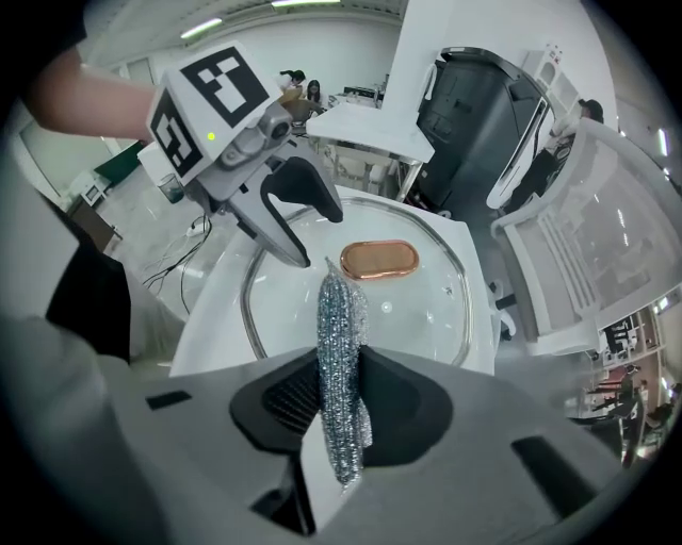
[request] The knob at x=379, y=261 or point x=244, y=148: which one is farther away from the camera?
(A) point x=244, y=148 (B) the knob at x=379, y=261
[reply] B
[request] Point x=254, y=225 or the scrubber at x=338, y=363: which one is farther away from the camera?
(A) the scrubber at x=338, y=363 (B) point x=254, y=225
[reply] B
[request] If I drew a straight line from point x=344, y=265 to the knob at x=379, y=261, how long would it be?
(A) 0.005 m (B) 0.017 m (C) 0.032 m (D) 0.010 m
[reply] C
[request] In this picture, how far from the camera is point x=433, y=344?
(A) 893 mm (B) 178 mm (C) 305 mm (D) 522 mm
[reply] B
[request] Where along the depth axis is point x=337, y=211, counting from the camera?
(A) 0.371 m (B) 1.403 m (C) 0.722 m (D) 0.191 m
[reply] D
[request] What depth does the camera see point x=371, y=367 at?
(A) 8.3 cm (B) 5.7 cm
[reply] A
